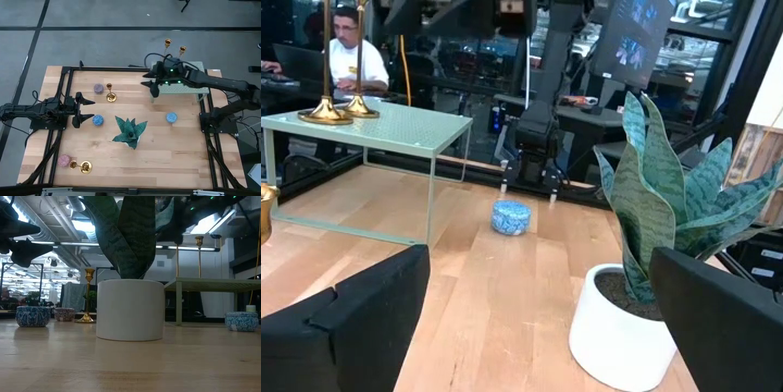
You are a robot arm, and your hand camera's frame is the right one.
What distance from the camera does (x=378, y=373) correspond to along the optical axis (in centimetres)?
7.4

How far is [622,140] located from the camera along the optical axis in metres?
1.300

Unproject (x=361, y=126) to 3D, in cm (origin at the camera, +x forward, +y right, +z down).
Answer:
(46.3, -21.6, -9.3)

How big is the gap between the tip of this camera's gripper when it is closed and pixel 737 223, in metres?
0.215

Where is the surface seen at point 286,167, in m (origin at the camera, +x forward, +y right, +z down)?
(0.570, -0.396, -0.049)

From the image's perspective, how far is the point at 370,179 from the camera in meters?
0.666

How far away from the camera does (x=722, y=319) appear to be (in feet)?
0.253

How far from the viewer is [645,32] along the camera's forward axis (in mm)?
1328

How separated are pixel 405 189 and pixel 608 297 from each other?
46.0 centimetres

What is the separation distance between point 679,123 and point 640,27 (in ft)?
8.785

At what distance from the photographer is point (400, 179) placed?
2.296 ft

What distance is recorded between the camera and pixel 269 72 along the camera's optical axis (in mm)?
2144

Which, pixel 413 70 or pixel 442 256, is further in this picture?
pixel 413 70

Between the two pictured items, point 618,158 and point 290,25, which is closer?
point 618,158

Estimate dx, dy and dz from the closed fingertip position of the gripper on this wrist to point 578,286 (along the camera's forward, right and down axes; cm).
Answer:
(34.7, 6.7, 9.6)

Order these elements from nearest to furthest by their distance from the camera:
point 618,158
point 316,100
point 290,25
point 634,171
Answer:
point 634,171, point 618,158, point 316,100, point 290,25

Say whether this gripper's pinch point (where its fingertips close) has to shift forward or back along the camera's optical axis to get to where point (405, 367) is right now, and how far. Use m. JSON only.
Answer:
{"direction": "forward", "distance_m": 0.173}

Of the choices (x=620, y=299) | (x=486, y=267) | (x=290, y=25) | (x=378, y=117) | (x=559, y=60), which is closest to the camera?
(x=620, y=299)

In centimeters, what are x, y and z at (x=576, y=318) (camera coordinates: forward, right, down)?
(34.7, 5.2, 12.0)

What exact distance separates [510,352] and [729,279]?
0.911 ft

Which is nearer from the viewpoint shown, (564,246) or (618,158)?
(564,246)

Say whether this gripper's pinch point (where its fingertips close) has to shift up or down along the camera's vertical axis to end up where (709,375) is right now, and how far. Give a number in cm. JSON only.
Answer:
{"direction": "down", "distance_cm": 2.1}

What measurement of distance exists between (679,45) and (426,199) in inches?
143.14

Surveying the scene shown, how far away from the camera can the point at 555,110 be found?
71.8 centimetres

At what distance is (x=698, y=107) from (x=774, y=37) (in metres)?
3.354

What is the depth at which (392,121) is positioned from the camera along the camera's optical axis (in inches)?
20.96

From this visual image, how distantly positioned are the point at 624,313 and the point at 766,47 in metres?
0.610
